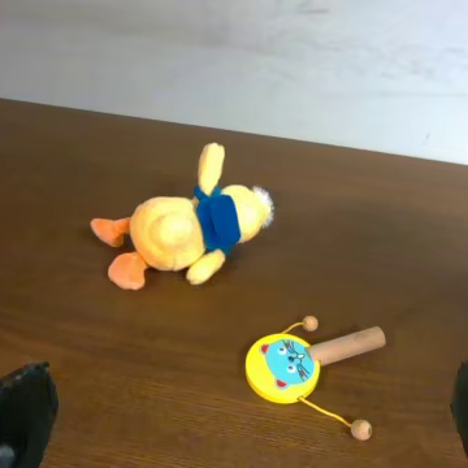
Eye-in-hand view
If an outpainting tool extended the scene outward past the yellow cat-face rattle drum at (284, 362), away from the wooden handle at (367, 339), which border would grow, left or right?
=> left
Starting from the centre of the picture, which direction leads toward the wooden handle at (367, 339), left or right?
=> right
